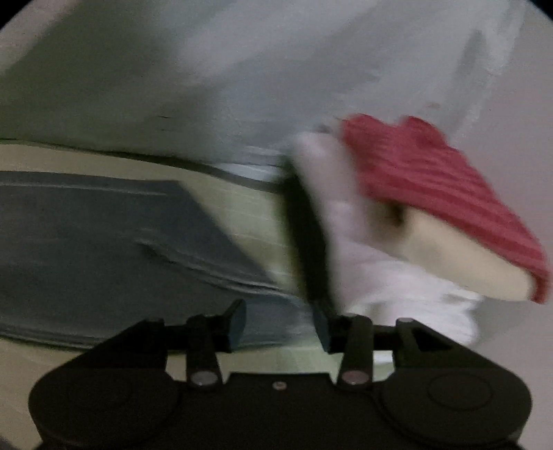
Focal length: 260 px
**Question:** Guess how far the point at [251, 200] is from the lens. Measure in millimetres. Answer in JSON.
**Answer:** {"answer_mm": 346}

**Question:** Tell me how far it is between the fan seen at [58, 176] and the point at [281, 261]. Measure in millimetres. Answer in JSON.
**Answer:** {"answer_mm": null}

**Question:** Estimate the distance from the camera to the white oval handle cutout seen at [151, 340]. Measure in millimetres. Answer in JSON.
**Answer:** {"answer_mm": null}

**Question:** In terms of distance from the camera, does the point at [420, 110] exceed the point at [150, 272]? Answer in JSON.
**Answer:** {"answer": true}

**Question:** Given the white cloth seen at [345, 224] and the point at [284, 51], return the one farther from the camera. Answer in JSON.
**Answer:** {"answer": "point at [284, 51]"}

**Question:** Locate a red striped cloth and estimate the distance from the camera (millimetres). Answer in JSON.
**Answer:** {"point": [431, 186], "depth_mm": 124}

